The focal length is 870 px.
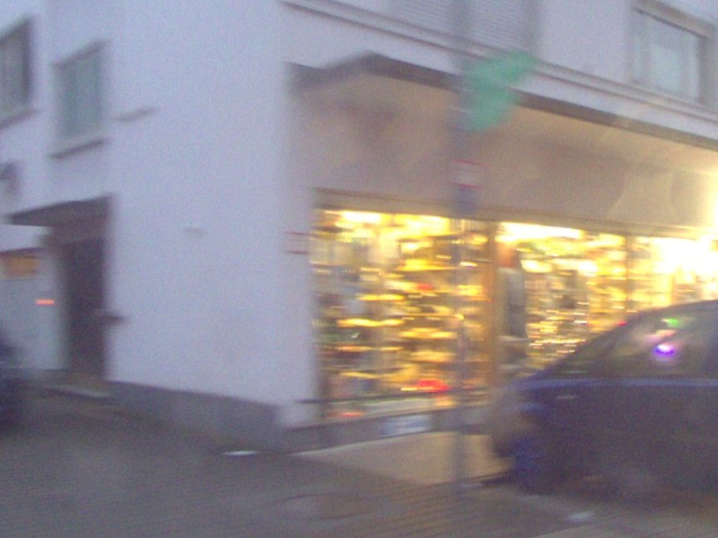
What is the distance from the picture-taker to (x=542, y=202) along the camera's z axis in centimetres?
1138

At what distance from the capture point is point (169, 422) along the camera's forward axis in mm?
10118

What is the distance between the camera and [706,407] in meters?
6.06

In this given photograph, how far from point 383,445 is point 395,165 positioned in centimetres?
299

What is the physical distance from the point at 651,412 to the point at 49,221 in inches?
392

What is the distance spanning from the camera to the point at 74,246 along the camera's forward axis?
13.3 m

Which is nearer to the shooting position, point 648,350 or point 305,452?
point 648,350

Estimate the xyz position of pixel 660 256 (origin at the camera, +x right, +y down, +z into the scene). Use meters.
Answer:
(5.53, -0.21, 15.88)

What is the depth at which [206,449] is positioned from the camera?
28.3 ft

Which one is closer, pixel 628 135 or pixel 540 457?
pixel 540 457

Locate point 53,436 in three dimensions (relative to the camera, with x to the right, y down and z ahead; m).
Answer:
(-3.18, 1.69, 9.17)

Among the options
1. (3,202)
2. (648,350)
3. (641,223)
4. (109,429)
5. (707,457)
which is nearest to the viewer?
(707,457)

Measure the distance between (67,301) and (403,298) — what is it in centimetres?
519

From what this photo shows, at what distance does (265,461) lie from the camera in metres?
8.19

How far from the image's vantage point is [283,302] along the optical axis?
28.9 feet

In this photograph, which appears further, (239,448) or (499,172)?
(499,172)

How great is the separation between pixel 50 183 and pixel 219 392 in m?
5.61

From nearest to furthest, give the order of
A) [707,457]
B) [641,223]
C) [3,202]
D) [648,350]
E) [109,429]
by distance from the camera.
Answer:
[707,457], [648,350], [109,429], [641,223], [3,202]

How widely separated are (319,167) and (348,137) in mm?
504

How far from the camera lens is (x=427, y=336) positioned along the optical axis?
1245 cm

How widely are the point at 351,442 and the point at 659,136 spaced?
5.80m

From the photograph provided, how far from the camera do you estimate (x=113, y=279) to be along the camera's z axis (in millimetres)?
11763

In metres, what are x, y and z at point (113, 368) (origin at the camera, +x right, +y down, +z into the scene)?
(-3.26, 1.28, 11.70)
